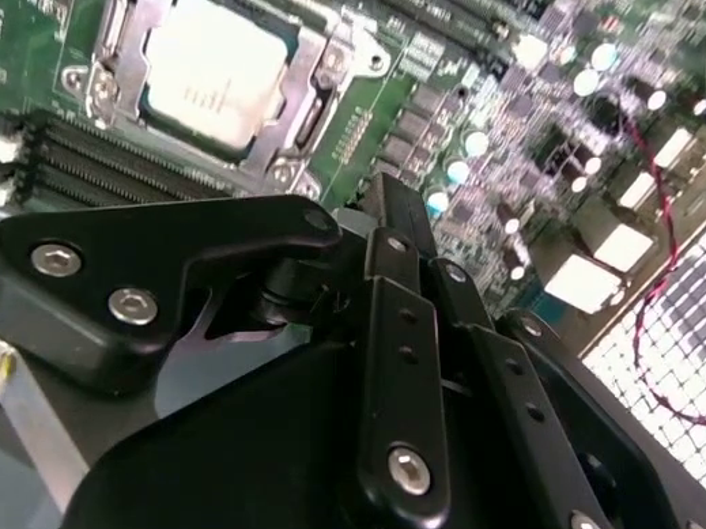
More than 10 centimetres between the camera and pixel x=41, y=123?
yes

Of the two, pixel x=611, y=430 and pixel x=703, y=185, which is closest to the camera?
pixel x=611, y=430

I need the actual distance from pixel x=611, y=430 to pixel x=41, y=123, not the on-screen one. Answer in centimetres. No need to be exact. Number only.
21

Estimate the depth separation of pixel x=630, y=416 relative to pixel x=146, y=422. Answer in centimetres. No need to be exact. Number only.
3

